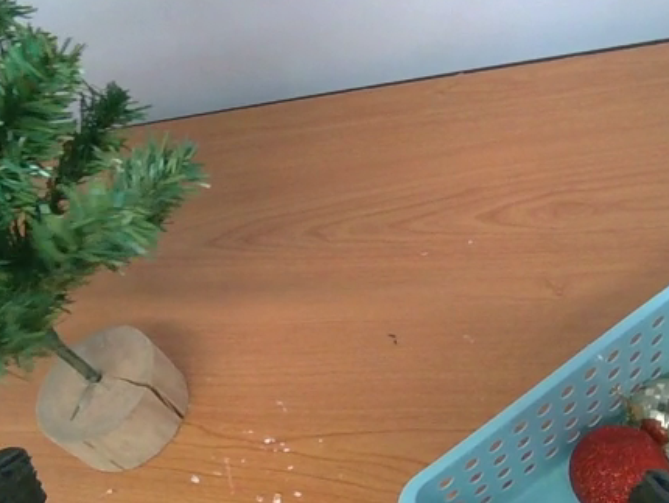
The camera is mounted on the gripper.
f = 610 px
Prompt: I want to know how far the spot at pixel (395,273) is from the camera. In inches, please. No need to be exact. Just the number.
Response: 18

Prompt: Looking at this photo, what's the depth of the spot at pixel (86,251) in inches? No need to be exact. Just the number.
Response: 12

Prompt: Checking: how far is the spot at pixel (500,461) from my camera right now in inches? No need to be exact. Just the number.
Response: 12

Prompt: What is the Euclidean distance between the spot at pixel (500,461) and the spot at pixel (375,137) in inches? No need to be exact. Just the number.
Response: 14

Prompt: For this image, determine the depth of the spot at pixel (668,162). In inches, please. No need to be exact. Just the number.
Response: 18

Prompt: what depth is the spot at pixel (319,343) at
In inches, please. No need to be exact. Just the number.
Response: 18

